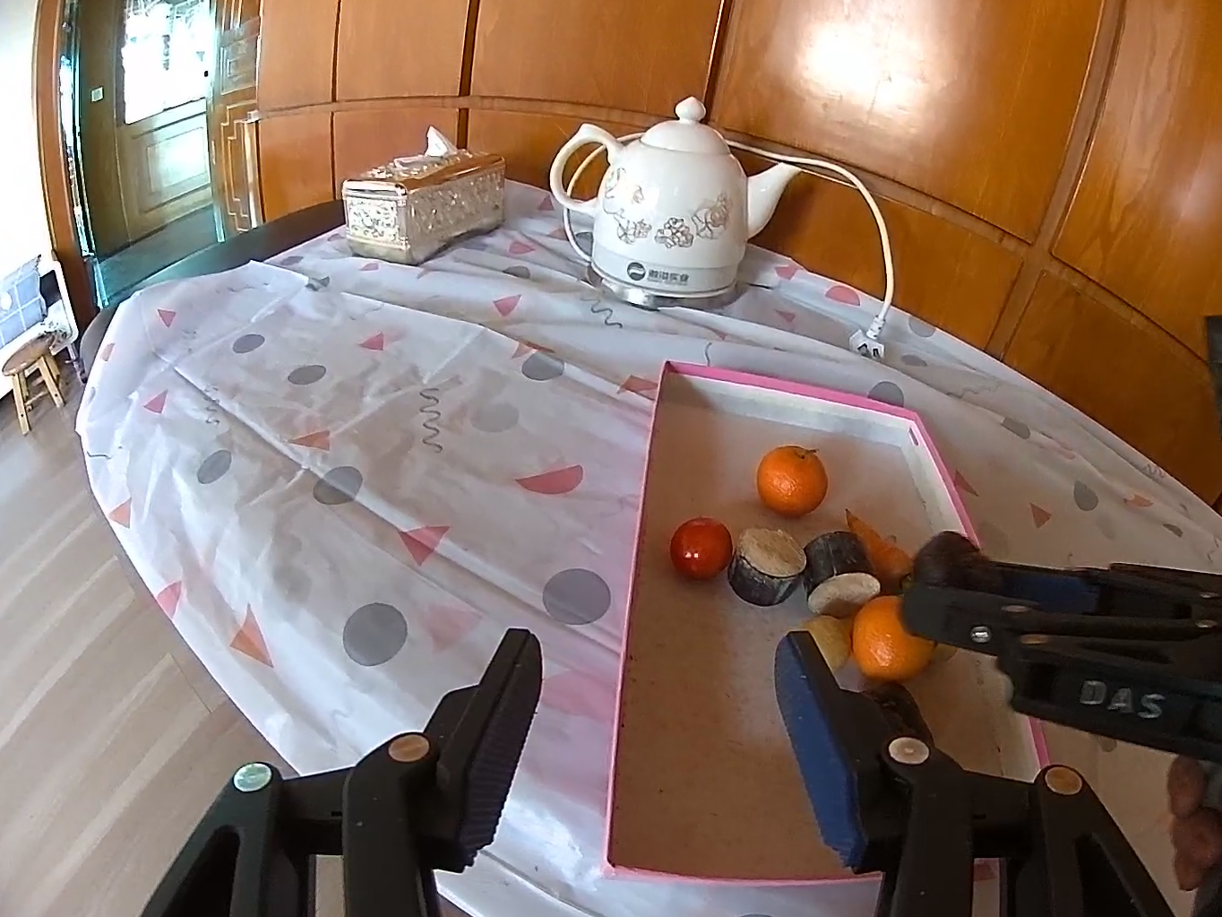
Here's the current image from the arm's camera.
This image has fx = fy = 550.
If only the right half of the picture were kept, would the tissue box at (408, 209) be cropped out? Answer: yes
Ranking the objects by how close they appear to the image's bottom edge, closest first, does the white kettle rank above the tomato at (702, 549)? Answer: no
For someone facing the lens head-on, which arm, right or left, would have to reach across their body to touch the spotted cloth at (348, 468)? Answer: left
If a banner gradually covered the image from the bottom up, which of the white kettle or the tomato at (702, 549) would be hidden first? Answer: the tomato
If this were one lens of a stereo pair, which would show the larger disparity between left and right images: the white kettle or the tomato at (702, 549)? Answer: the tomato
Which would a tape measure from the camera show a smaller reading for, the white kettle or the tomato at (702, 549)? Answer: the tomato
